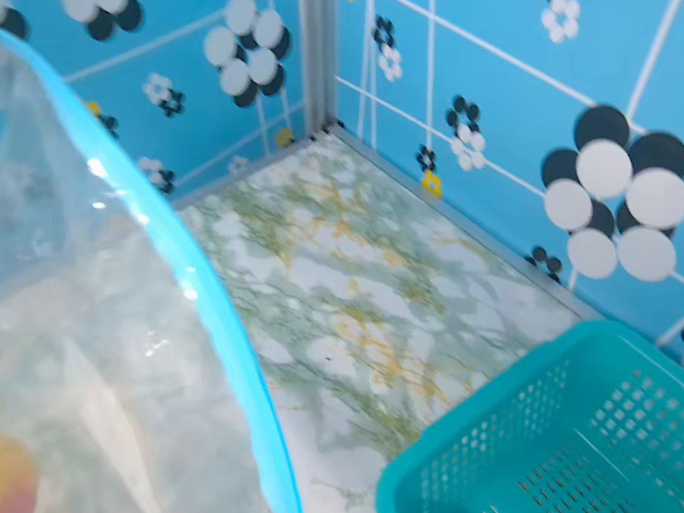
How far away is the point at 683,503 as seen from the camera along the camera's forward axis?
0.42 metres

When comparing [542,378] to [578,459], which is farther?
[578,459]

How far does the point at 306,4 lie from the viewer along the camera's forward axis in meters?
0.73

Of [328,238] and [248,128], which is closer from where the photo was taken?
[328,238]

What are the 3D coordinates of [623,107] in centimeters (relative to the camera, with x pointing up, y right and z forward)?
(12.2, 25.1, 49.8)

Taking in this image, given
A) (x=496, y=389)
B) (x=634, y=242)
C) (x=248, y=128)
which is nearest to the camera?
(x=496, y=389)

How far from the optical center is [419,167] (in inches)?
28.58

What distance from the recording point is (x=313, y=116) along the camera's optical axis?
84.2 centimetres

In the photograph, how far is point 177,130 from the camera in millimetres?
703

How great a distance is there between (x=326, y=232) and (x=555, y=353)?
0.34 metres

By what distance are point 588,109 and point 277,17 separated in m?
0.42

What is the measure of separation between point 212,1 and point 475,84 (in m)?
0.34

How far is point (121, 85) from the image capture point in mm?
623

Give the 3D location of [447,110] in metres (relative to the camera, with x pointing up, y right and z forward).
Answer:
(0.163, 0.127, 0.655)

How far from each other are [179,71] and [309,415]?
0.46m

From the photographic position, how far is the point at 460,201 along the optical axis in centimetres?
69.1

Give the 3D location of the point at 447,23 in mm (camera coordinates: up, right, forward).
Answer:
(240, 115, 609)

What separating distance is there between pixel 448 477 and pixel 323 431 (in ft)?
0.44

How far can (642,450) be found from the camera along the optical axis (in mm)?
434

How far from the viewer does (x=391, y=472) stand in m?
0.35

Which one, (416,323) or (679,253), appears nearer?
(679,253)

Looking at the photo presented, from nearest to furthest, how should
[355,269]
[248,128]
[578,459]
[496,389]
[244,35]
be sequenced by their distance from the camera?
1. [496,389]
2. [578,459]
3. [355,269]
4. [244,35]
5. [248,128]

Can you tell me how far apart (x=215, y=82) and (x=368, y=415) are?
18.81 inches
